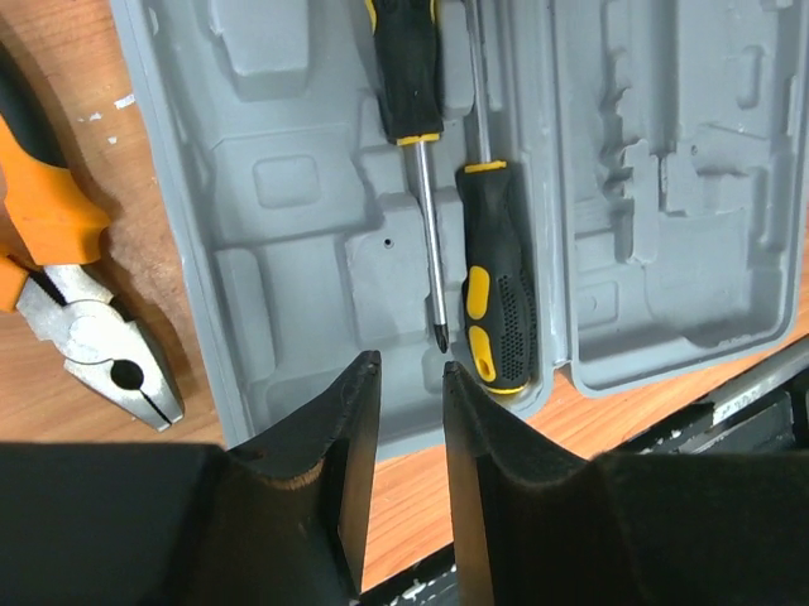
(1) Which is horizontally closer to the left edge of the image, the thick handle seen at <498, 289> or the pliers seen at <108, 350>?
Solution: The pliers.
(2) Seen by the camera, which item is not farther right, the pliers seen at <108, 350> or the thick handle seen at <498, 289>?
Solution: The pliers.
